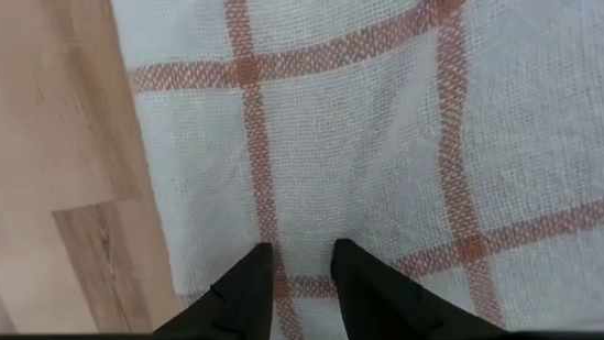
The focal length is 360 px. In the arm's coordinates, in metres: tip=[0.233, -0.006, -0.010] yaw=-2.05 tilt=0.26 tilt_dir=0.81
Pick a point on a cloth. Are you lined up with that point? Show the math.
Cloth: at (404, 125)
Where the gripper would land: (309, 258)
Offset right in the image ~ 0.024 m
Offset up in the image ~ 0.042 m
Image right, in the arm's axes = (cos(yaw), sin(yaw)) = (cos(-2.05), sin(-2.05)) = (-0.461, -0.887)
Image up, in the arm's axes = (-sin(yaw), cos(yaw)) = (0.887, -0.461)
Move = offset right * image right + offset up * image up = 0.024 * (-0.461, -0.887) + 0.042 * (0.887, -0.461) = (0.026, -0.041) m
Goal = tip + move = (0.233, -0.006) + (0.026, -0.041) = (0.259, -0.047) m
Length of the move = sqrt(0.026**2 + (-0.041)**2) = 0.049 m
Lined up (within 0.02 m)? 0.049 >= 0.02, so no
